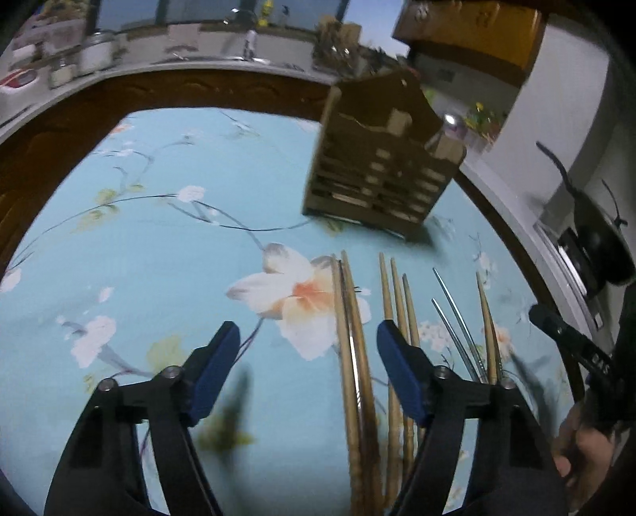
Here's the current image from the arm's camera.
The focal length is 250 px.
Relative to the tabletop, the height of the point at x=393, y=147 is 102 millimetres.
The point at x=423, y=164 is 97 millimetres above the tabletop.
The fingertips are 46 millimetres off the tabletop.
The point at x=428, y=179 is 83 millimetres above the tabletop.
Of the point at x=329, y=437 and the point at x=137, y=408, the point at x=329, y=437 is lower.
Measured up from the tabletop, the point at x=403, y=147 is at 106 millimetres.
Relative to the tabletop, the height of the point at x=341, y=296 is 0 millimetres.
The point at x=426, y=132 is 120 millimetres above the tabletop.
